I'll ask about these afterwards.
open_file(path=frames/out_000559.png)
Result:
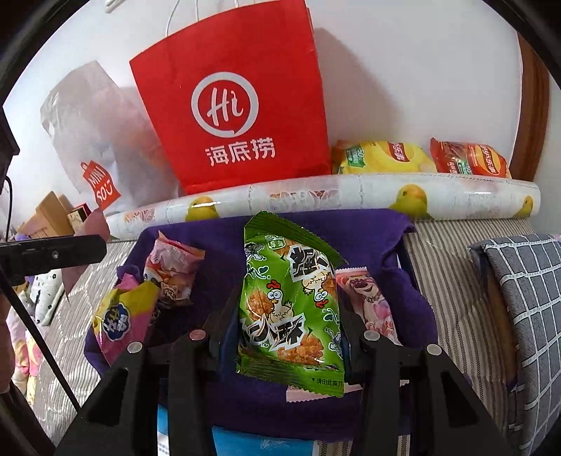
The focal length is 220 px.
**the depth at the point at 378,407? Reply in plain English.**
The depth is 1.7 in.

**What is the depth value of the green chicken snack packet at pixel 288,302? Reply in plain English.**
It's 3.5 in away.

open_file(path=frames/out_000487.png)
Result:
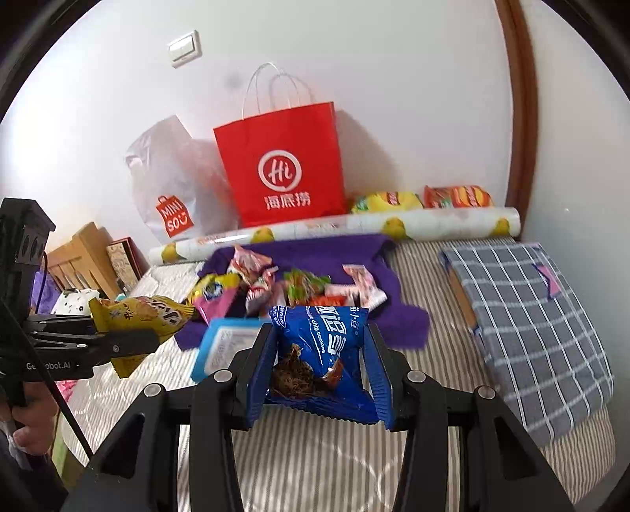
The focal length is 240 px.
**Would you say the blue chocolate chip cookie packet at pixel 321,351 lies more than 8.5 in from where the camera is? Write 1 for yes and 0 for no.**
0

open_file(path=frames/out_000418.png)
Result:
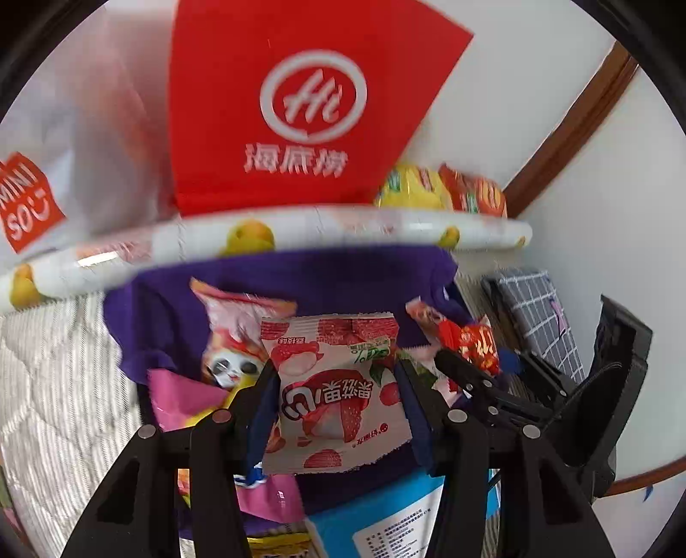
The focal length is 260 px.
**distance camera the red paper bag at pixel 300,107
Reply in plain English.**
6.6 in, roughly.

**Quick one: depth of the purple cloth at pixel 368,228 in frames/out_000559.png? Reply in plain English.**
Approximately 8.3 in.

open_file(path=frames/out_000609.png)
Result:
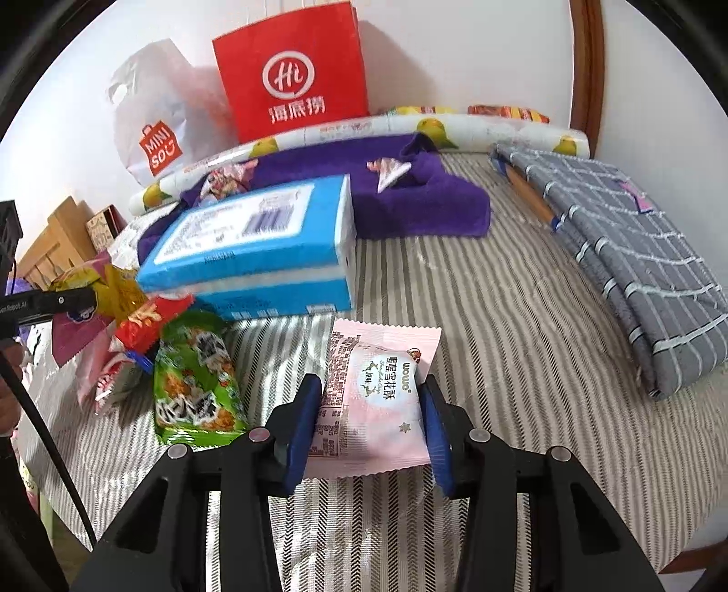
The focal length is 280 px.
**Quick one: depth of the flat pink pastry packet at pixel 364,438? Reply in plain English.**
Around 3.7 in.

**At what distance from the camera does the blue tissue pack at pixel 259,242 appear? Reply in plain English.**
Somewhere near 5.6 in.

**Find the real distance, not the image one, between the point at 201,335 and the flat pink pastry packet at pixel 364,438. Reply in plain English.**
About 4.1 in.

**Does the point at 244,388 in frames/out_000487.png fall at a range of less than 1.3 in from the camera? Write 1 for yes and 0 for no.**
0

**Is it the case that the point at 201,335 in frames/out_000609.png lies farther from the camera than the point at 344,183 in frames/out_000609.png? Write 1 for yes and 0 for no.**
0

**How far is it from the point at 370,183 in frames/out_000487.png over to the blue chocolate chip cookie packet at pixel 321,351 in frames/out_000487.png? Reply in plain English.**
I get 20.7 in.

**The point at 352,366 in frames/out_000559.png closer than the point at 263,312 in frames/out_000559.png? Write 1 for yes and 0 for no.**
1

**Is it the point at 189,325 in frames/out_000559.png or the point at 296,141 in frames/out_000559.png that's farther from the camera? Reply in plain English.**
Looks like the point at 296,141 in frames/out_000559.png.

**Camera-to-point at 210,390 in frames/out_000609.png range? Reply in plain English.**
5.0 in.

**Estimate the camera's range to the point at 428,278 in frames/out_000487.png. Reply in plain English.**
Its depth is about 14.7 in.

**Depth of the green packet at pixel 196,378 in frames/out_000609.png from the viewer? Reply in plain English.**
It's 4.9 in away.

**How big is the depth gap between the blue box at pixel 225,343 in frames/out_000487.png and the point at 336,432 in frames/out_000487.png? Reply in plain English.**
That's about 1.6 in.

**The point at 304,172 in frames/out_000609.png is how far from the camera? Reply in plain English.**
I'd say 13.9 in.

